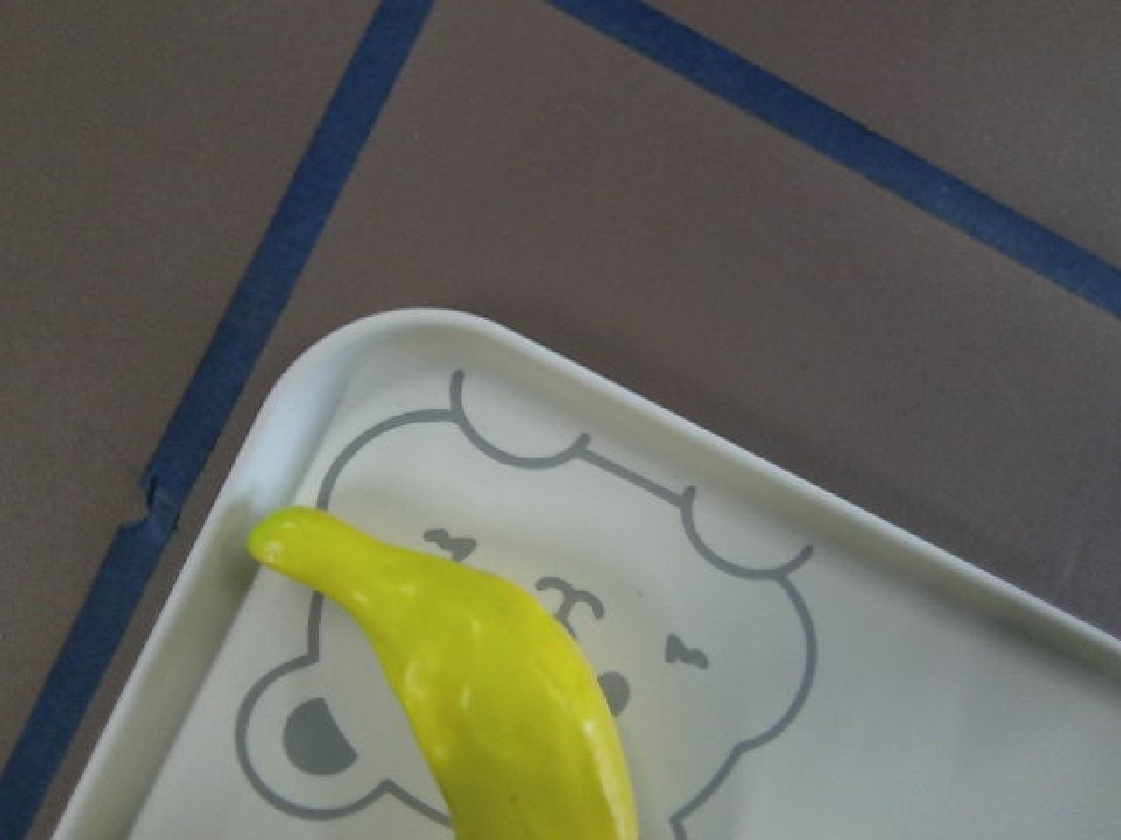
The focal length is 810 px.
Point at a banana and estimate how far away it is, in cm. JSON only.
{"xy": [496, 686], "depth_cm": 14.6}
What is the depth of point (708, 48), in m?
0.173
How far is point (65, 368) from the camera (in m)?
0.165
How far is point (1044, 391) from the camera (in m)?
0.182
